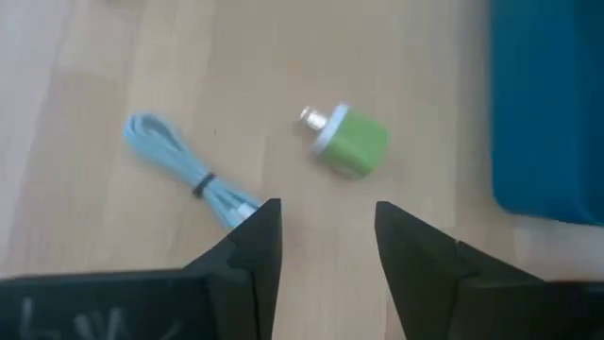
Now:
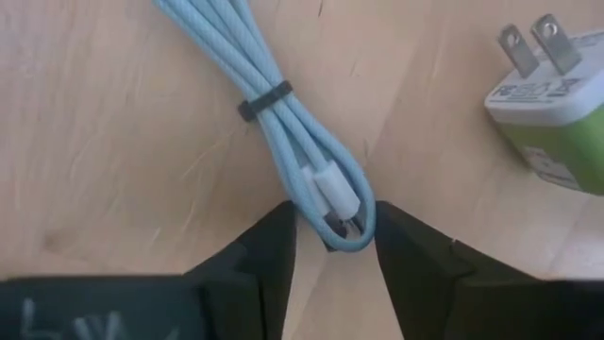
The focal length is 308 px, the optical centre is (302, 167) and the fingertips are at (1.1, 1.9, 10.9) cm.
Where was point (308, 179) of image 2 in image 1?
[234, 214]
